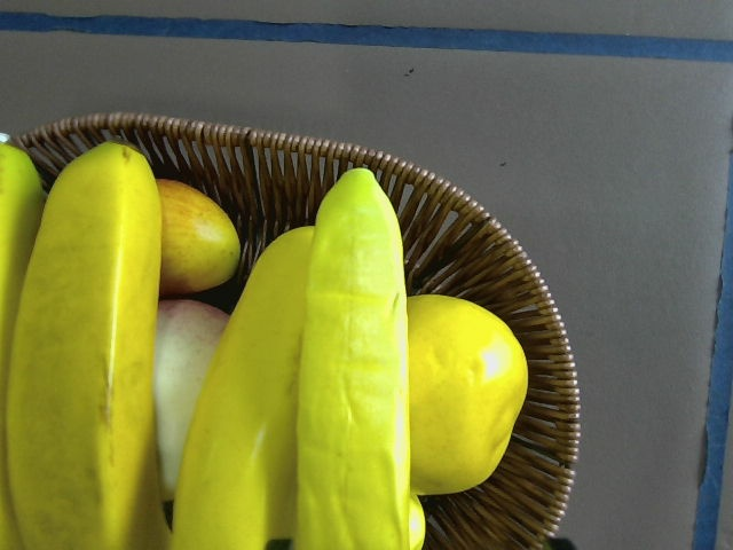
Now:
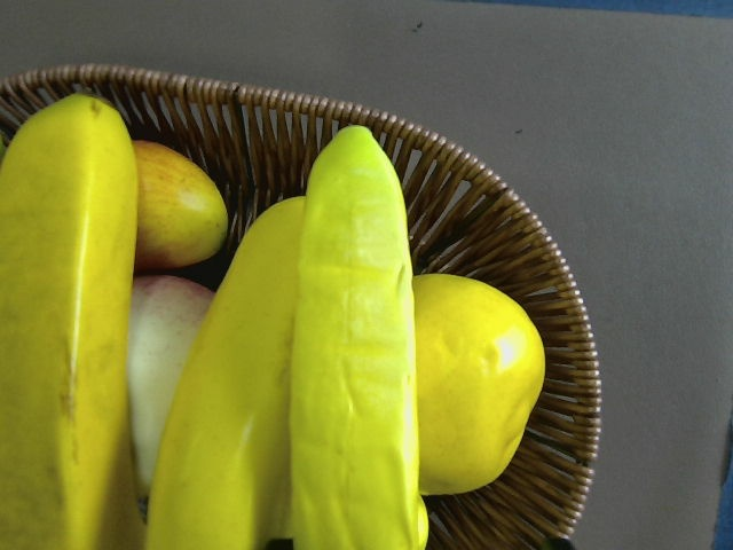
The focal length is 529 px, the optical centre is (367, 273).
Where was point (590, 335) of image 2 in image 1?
[568, 348]
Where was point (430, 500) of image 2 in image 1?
[427, 502]
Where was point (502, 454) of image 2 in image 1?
[489, 456]
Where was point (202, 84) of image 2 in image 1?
[217, 129]
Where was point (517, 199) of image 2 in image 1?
[499, 227]
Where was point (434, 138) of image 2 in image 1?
[424, 174]
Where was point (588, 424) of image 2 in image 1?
[568, 429]
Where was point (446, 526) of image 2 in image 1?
[442, 527]
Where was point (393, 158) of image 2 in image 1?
[389, 192]
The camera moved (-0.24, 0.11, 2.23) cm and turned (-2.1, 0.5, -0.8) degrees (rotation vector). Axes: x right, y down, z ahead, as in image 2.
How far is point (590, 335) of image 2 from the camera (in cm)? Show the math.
Match in image 1: (568, 348)
Lens distortion: small
Corrected for the turn = (568, 348) rotated by (2.1, -0.5, 0.8) degrees = (561, 331)
Parallax in x = 561 − 590 = -29 px
Pixels from centre = 561 − 367 = 194 px
Depth = (focal length × move right − pixels from centre × move ahead) ÷ parallax = (529 × (-0.24) − 194 × 2.23) ÷ (-29) = (-126.96 − 432.62) ÷ (-29) = -559.58 ÷ (-29) = 19.3 cm
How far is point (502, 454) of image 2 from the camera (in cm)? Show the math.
Match in image 1: (489, 456)
Lens distortion: small
Corrected for the turn = (489, 456) rotated by (2.1, -0.5, 0.8) degrees = (480, 436)
Parallax in x = 480 − 502 = -22 px
Pixels from centre = 480 − 367 = 113 px
Depth = (focal length × move right − pixels from centre × move ahead) ÷ parallax = (529 × (-0.24) − 113 × 2.23) ÷ (-22) = (-126.96 − 251.99) ÷ (-22) = -378.95 ÷ (-22) = 17.2 cm
